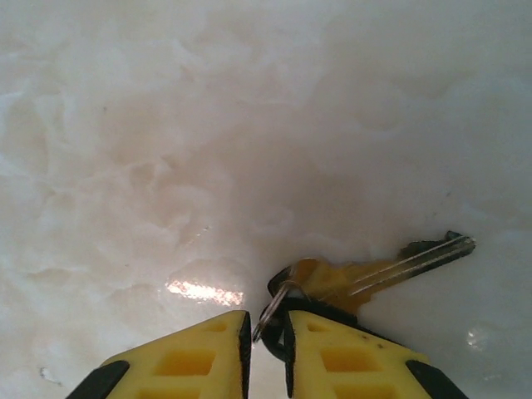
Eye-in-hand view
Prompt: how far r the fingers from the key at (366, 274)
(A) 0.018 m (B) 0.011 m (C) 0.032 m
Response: (C)

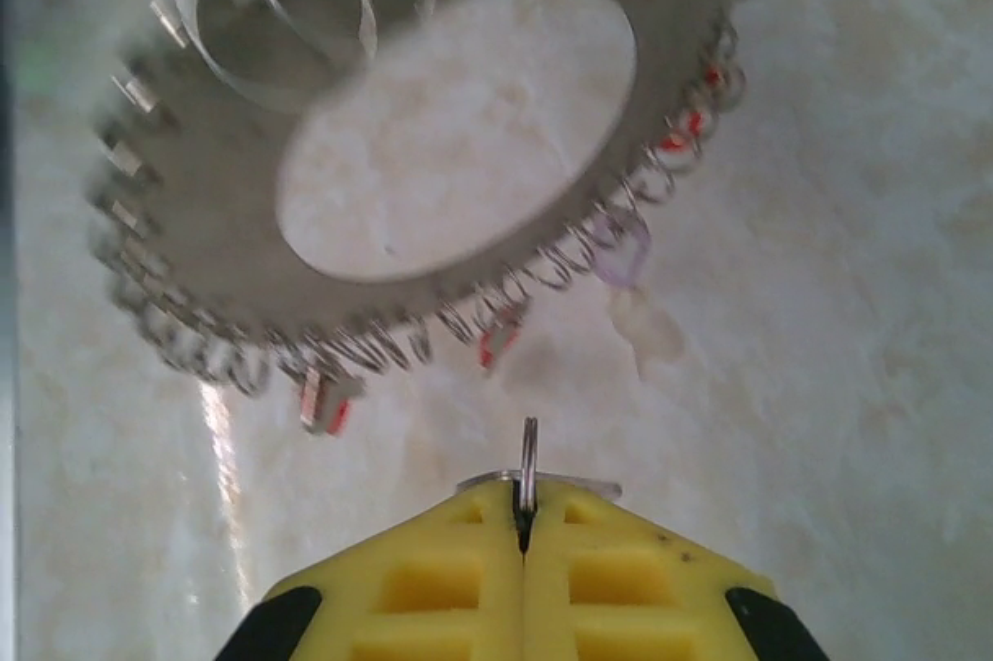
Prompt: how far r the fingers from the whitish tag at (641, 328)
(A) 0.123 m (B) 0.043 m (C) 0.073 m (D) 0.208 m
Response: (D)

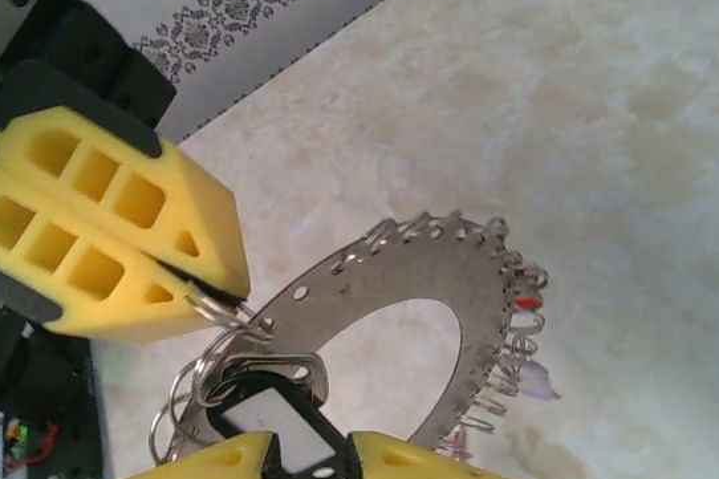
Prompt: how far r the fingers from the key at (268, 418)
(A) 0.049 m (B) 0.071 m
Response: (A)

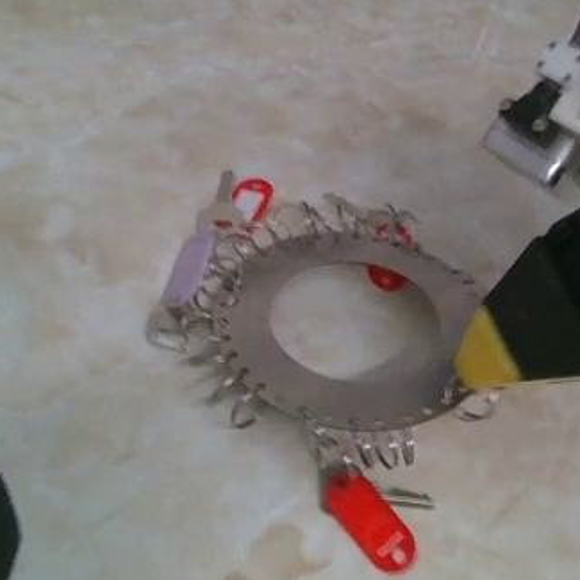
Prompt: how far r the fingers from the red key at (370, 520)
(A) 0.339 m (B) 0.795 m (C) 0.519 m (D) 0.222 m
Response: (D)

